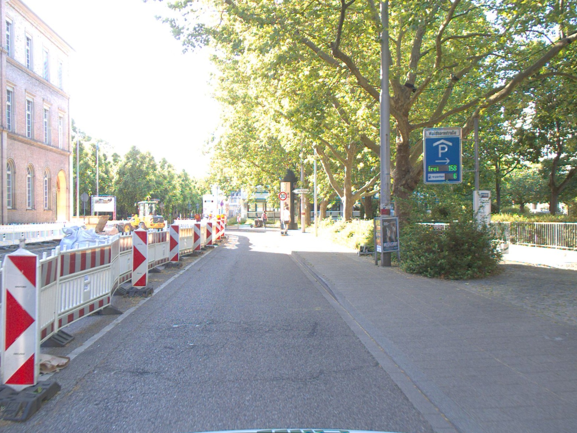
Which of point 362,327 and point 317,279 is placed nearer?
point 362,327

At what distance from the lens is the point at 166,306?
994cm

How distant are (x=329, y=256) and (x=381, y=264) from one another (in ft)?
13.6

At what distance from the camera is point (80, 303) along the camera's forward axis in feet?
24.9

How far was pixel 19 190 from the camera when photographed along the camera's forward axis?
3435 centimetres

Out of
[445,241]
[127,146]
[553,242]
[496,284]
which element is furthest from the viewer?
[127,146]

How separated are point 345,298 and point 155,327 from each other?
12.6 feet

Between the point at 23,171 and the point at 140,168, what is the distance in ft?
114

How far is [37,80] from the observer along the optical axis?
37.2 m

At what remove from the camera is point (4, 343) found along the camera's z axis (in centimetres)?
513

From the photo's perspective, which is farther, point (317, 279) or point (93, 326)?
point (317, 279)

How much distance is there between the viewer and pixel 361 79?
16246 millimetres

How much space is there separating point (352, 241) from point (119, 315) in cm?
1688

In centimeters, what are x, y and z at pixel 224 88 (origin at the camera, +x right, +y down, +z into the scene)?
(-344, -660, 3138)

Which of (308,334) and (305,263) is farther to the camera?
(305,263)

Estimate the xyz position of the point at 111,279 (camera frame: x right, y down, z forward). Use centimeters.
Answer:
(-272, 93, 891)

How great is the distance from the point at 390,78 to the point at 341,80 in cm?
155

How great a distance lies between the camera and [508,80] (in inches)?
651

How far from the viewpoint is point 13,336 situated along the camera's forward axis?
4.67 m

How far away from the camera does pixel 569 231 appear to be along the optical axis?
68.9ft

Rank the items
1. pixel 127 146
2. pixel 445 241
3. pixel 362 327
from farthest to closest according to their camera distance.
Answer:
pixel 127 146
pixel 445 241
pixel 362 327

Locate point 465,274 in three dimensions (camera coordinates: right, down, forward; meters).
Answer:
(3.96, 1.25, 13.17)

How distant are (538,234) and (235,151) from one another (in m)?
38.2
